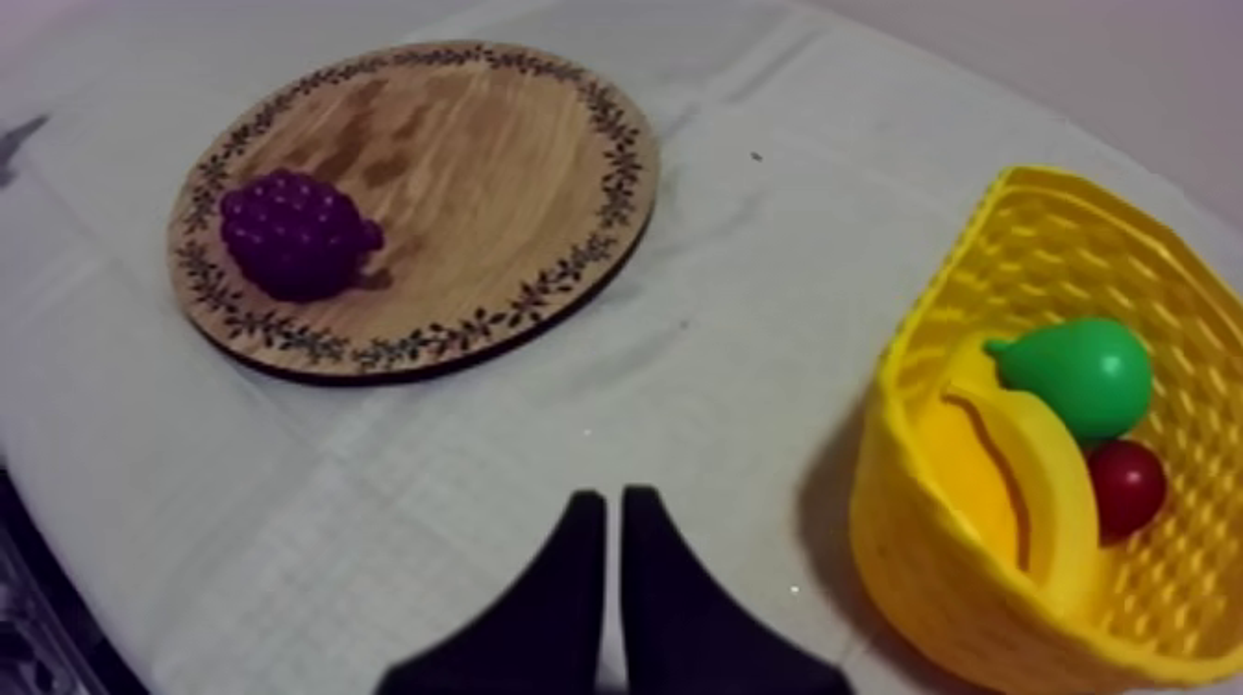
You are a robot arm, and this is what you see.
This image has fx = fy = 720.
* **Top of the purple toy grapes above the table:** 45 mm
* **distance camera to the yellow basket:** 313 mm
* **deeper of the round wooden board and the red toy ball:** the round wooden board
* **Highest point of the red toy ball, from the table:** 38 mm
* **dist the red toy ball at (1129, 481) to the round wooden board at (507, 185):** 361 mm
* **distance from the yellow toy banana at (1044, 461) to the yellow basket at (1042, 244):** 107 mm
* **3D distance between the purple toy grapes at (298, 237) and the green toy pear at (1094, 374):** 379 mm
